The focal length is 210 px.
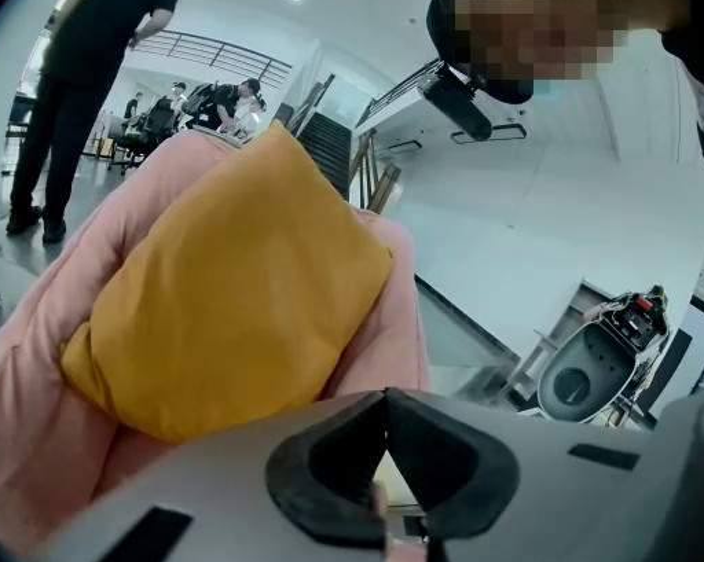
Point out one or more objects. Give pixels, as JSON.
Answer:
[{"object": "standing person", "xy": [85, 65]}]

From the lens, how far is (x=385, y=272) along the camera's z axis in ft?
1.413

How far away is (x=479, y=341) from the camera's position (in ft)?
6.593

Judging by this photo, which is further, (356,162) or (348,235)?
(356,162)

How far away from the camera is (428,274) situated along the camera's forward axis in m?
3.143

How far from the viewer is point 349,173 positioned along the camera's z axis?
12.950 ft

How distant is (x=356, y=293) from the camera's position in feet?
1.202

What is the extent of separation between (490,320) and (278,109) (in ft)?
10.506

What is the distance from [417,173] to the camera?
4138 mm

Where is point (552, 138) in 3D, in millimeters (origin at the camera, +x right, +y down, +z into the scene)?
(2344, -1817, 1554)

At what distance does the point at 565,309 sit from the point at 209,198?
2305mm

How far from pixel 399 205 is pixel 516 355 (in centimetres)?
382.1

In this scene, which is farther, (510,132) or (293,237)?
(510,132)

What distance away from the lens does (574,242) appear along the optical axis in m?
1.327

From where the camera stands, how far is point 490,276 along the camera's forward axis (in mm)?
2150

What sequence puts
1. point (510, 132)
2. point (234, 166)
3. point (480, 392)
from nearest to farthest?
point (234, 166) < point (480, 392) < point (510, 132)

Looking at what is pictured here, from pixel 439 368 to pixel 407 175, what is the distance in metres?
4.620

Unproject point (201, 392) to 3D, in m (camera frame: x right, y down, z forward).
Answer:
(-0.185, 0.130, 0.209)
